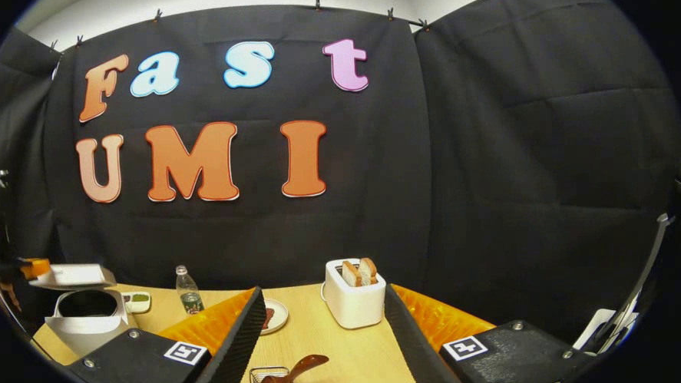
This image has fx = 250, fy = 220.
Measure the spot at pixel (x=346, y=163) to the table at pixel (x=349, y=367), straight line.

~75.4 cm

The table at pixel (x=349, y=367) is less than 70 cm from camera, true? (Y/N)

Y

quick q: the spot at pixel (x=347, y=232) under 130 cm from the cam? (Y/N)

Y

Depth of the spot at pixel (x=471, y=213) from the viewer?

~83.6 cm

Depth of the spot at pixel (x=382, y=10) from the viewer?

~132.3 cm

Work out how far the spot at pixel (x=346, y=163) is from the camera's viewpoint.

~91.9 cm

Quick one: depth of the spot at pixel (x=428, y=37)?

~93.5 cm

Depth to the spot at pixel (x=472, y=128), please.

~81.5 cm

